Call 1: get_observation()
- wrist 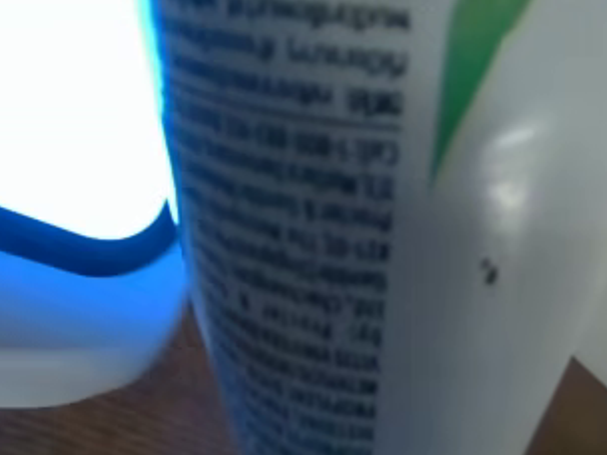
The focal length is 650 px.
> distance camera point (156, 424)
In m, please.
0.188 meters.
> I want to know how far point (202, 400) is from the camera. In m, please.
0.200 meters.
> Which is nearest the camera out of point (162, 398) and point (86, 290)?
Point (86, 290).
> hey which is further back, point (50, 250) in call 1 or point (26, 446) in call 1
Point (26, 446) in call 1.
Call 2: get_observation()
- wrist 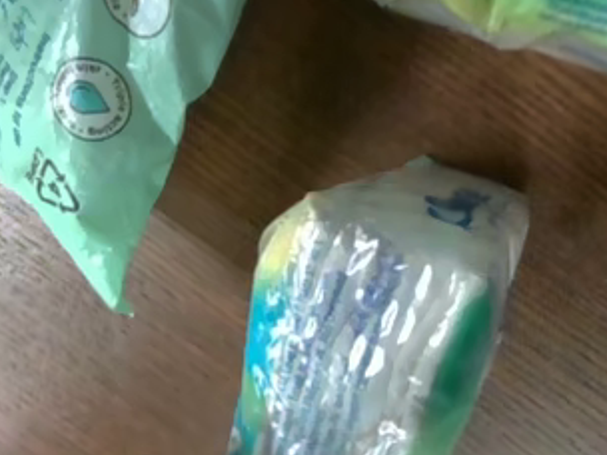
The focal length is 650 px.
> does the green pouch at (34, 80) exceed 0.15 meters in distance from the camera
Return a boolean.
False
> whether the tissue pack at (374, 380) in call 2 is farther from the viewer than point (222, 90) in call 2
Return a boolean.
False
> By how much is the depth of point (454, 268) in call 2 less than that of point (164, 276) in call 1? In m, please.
0.043 meters.
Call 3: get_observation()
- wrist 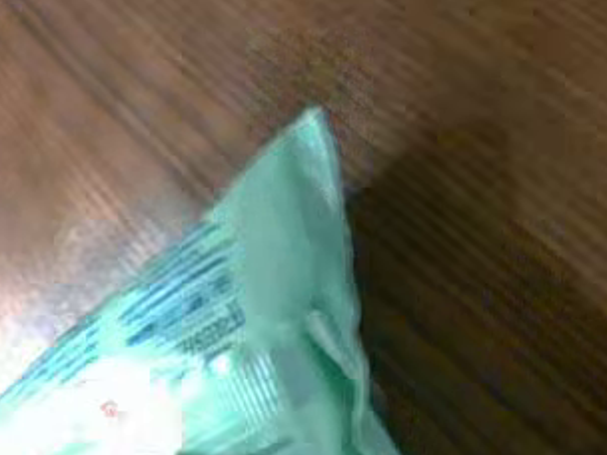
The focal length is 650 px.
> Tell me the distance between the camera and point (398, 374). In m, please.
0.110 meters.
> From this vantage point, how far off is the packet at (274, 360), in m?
0.086 meters.
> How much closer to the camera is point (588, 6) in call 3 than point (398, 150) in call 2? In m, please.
0.033 meters.
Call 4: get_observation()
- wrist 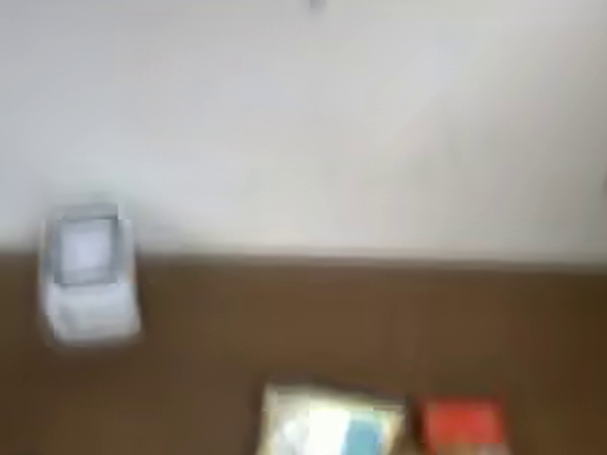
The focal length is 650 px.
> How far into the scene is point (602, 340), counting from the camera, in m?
0.726 meters.
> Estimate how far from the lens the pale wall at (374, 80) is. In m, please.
0.660 meters.
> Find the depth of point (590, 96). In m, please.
0.656 meters.
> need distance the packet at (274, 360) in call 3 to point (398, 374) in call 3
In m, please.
0.032 meters.
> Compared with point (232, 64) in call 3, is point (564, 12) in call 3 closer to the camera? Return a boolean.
True
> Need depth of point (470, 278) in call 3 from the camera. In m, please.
0.103 meters.
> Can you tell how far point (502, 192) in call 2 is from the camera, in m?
0.114 meters.
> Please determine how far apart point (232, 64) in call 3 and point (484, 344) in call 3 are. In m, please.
0.075 meters.
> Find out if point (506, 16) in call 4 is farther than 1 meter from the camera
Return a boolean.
False
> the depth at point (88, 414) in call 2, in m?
0.169 meters.
